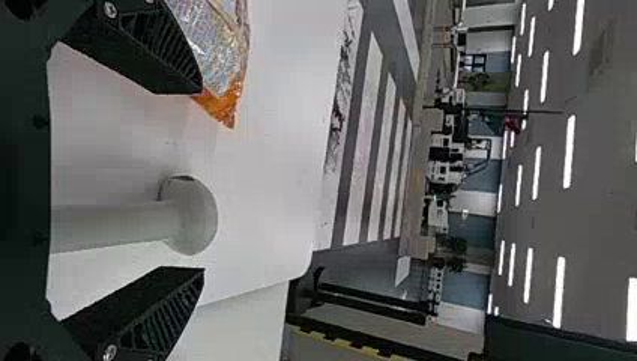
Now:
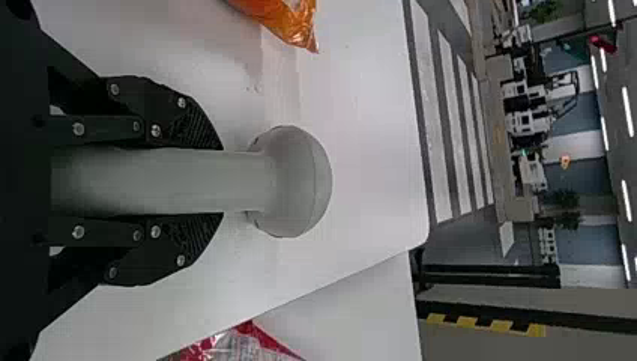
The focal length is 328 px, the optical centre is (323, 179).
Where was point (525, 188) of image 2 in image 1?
[429, 229]
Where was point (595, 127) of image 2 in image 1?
[495, 190]
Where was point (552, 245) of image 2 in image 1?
[438, 284]
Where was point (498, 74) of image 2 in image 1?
[430, 124]
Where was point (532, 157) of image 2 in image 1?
[441, 203]
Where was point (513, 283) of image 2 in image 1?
[390, 314]
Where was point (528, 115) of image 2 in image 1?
[446, 166]
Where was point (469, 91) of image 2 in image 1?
[403, 131]
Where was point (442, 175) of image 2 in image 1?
[358, 203]
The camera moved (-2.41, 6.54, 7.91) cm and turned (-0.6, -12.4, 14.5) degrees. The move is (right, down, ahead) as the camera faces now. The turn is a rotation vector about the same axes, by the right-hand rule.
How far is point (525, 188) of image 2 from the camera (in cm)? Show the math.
Same point in image 1: (429, 229)
Lens distortion: small
With the camera's turn undone = (429, 229) rotated by (0.6, 12.4, -14.5) degrees = (524, 190)
Parallax in y = 190 - 188 = 2 px, too small to triangulate
Depth by eye ~ 821.4 cm
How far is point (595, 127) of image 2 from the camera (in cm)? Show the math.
Same point in image 1: (495, 190)
Lens distortion: small
With the camera's turn undone = (495, 190) rotated by (0.6, 12.4, -14.5) degrees = (594, 128)
Parallax in x = 594 - 595 = -1 px, too small to triangulate
Depth by eye ~ 1202.4 cm
